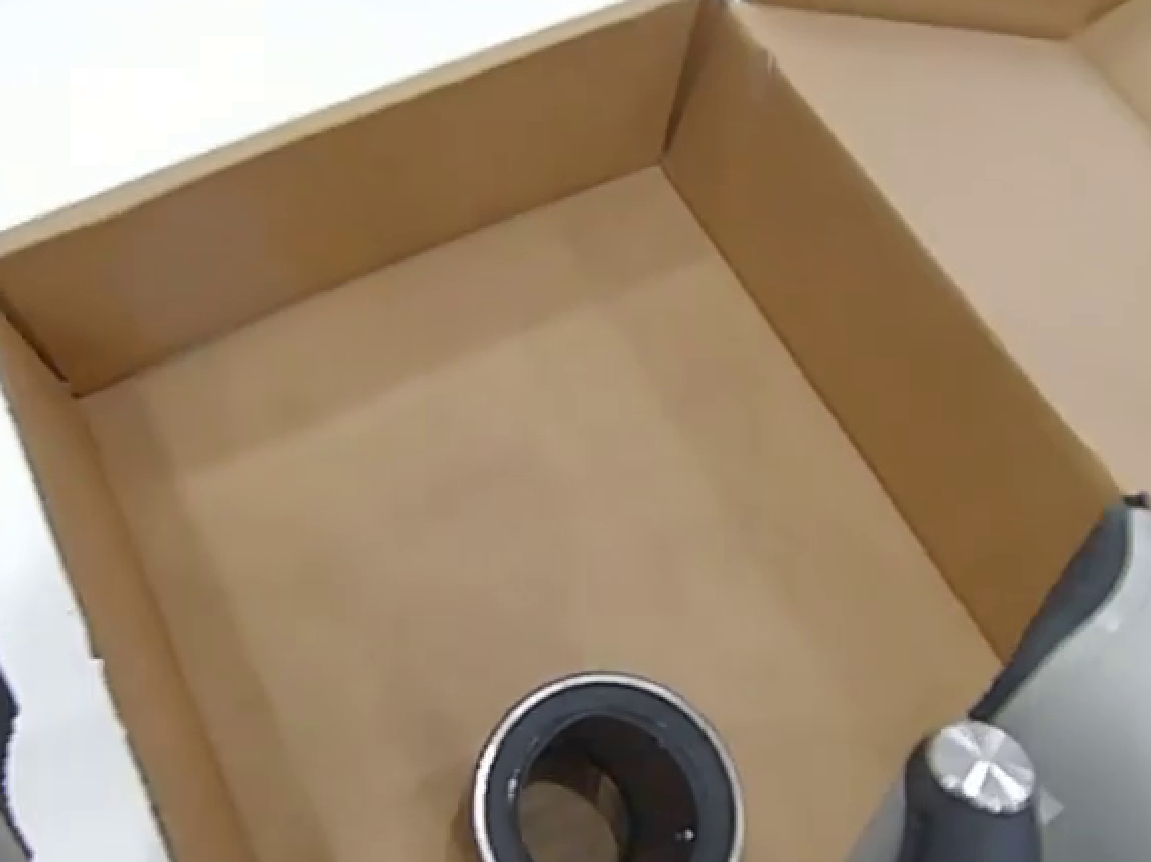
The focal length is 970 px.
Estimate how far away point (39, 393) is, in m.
0.243
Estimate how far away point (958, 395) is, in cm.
23.7
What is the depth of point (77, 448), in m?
0.257
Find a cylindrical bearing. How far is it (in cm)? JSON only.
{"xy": [607, 818], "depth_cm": 23.5}
